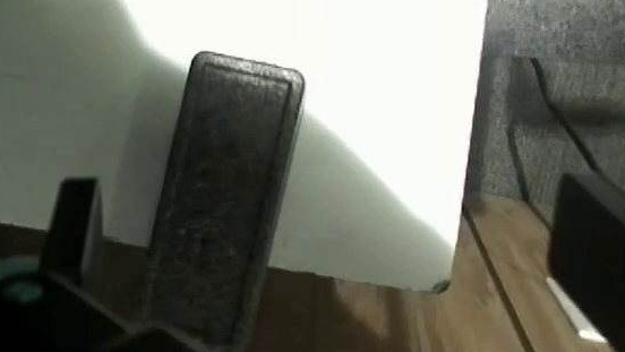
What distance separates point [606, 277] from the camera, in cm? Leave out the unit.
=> 15.2
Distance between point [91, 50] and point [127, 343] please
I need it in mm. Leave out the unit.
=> 310
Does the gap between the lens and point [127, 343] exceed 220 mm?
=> no
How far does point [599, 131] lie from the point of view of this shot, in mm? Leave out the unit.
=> 1253
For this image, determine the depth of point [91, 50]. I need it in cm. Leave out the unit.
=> 38.2
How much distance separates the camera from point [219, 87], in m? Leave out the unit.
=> 0.349
